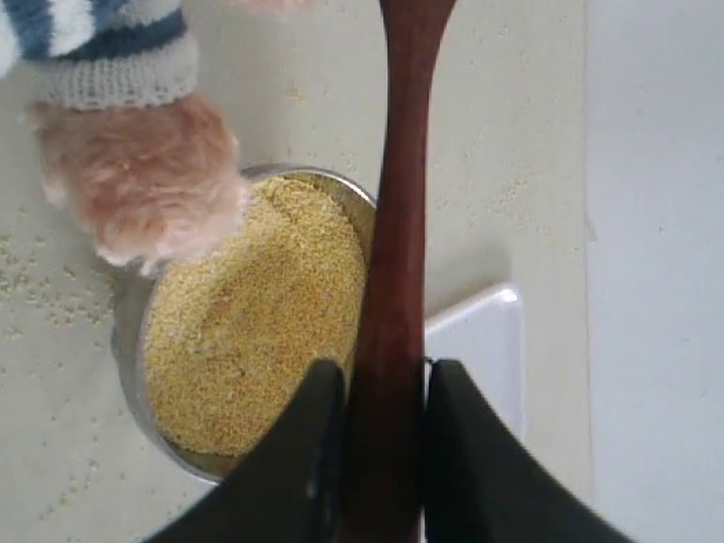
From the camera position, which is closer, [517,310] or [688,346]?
[517,310]

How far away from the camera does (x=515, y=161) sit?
51.2 centimetres

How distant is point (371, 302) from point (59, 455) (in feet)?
0.819

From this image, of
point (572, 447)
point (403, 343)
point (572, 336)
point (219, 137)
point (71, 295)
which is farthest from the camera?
point (572, 447)

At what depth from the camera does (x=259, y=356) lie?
12.84 inches

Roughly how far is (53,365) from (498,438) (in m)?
0.255

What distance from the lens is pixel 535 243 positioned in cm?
55.4

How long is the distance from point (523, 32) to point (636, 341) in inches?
11.91

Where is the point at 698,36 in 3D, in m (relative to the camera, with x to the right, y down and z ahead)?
(0.248, -0.173, 0.486)

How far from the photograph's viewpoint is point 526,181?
1.731 feet

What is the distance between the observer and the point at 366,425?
10.4cm

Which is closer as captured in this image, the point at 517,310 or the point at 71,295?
the point at 71,295

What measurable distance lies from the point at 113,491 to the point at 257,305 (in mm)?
108

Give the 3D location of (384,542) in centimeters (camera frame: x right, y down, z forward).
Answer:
(0.3, 3.8, 9.9)

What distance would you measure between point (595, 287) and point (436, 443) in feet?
1.877

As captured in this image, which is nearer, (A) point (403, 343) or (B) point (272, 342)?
(A) point (403, 343)

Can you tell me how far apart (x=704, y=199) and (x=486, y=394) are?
0.755 ft

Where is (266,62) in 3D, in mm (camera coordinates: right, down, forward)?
(-47, -104, 336)

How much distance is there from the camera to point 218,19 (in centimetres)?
31.3

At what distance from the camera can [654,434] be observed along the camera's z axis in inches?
25.14

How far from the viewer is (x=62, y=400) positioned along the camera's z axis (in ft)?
0.996

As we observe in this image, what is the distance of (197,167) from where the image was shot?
6.97 inches

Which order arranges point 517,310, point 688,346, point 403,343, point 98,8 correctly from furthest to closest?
point 688,346, point 517,310, point 98,8, point 403,343
